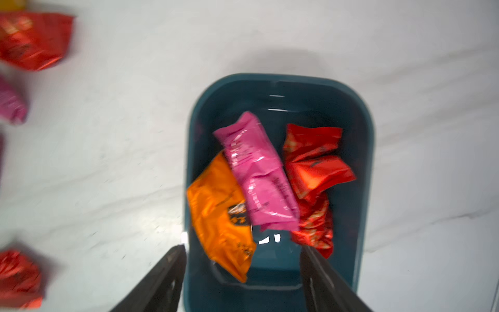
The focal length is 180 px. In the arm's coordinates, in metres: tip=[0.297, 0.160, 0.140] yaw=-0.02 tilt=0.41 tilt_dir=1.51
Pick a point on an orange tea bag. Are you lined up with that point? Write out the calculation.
Orange tea bag: pixel (215, 197)
Where the gripper would land: (244, 213)
Offset right in the image ≈ -0.024 m
Offset up in the image ≈ 0.015 m
Image right, in the arm's axes = (cos(yaw), sin(yaw)) = (cos(-0.02), sin(-0.02)) = (1.000, -0.020)
Image up, in the arm's axes = (-sin(yaw), cos(yaw)) = (0.020, 1.000)
Move = offset right × image right + offset up × image up = -0.024 × (1.000, -0.020) + 0.015 × (0.020, 1.000) = (-0.024, 0.015) m
Goal = tip + move = (0.297, 0.160) + (-0.024, 0.015) = (0.273, 0.175) m
Length of the move = √((-0.024)² + 0.015²) = 0.028 m
Lined up (within 0.02 m)? 0.028 ≥ 0.02, so no
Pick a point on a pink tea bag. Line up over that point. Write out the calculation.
Pink tea bag: pixel (250, 152)
Where the gripper would land: (244, 213)
Offset right in the image ≈ 0.005 m
Offset up in the image ≈ 0.050 m
Image right, in the arm's axes = (cos(yaw), sin(yaw)) = (cos(-0.02), sin(-0.02)) = (1.000, -0.020)
Image up, in the arm's axes = (-sin(yaw), cos(yaw)) = (0.020, 1.000)
Move = offset right × image right + offset up × image up = 0.005 × (1.000, -0.020) + 0.050 × (0.020, 1.000) = (0.006, 0.050) m
Goal = tip + move = (0.297, 0.160) + (0.006, 0.050) = (0.303, 0.210) m
Length of the move = √(0.006² + 0.050²) = 0.050 m
Lined up already (within 0.02 m)? 0.050 ≥ 0.02, so no
